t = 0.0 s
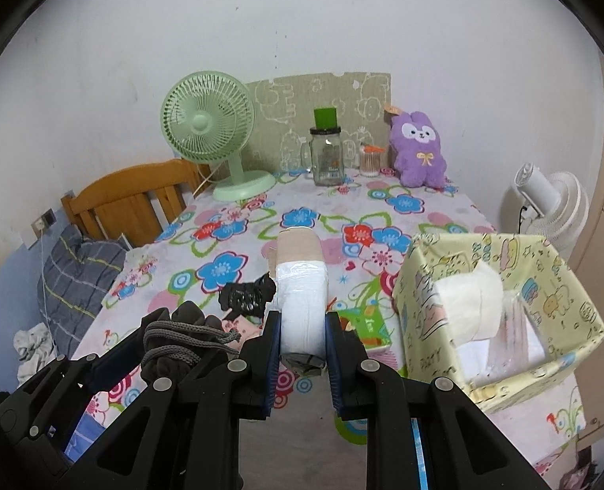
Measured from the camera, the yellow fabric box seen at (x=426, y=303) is 0.156 m away.
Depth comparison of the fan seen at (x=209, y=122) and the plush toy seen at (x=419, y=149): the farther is the plush toy.
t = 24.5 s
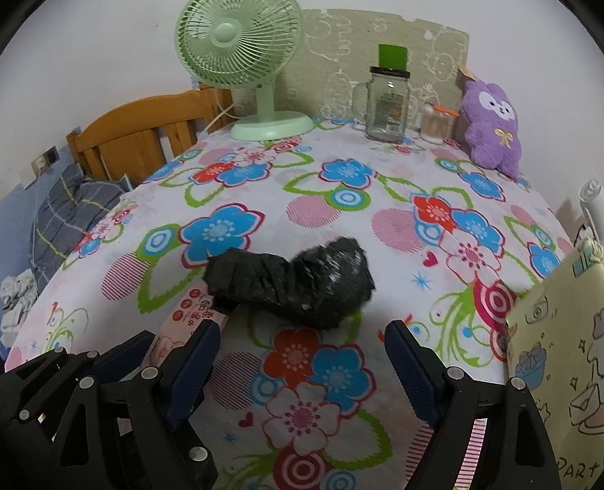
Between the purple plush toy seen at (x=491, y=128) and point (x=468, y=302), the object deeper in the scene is the purple plush toy seen at (x=491, y=128).
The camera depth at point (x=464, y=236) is 0.208 m.
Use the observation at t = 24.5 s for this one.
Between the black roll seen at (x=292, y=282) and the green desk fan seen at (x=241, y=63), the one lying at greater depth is the green desk fan.
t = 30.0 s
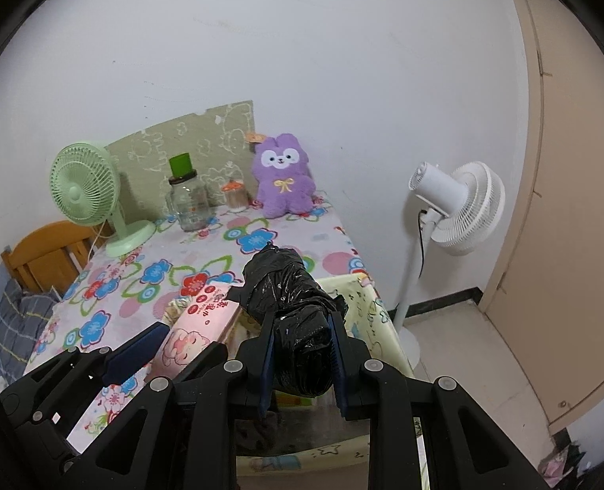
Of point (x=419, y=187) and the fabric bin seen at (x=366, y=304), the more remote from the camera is point (x=419, y=187).
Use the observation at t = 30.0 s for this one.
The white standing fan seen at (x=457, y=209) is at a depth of 0.558 m.
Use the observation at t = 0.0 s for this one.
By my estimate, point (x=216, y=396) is 0.060 m from the camera.
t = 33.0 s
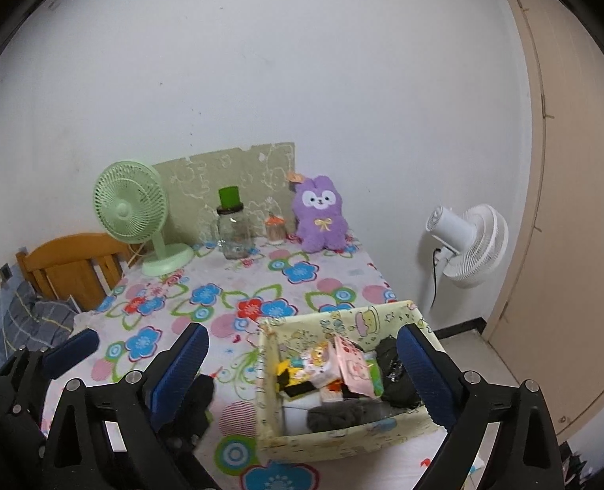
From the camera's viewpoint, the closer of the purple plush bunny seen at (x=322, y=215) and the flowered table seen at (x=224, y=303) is the flowered table.
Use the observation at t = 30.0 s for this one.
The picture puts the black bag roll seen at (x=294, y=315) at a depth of 0.106 m.
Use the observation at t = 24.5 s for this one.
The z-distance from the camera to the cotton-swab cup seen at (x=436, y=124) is 0.394 m.
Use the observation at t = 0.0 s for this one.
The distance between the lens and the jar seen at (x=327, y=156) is 0.531 m.
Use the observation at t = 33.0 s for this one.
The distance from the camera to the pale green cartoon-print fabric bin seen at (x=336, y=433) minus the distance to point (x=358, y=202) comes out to -0.608 m.
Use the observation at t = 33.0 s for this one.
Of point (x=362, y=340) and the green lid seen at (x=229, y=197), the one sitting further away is the green lid seen at (x=229, y=197).
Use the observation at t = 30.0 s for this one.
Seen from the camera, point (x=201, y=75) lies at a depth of 0.482 m.
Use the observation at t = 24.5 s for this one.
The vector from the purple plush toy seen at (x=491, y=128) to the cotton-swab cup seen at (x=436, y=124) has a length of 0.118 m.
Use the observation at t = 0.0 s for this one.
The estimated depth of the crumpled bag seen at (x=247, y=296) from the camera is 0.278 m.
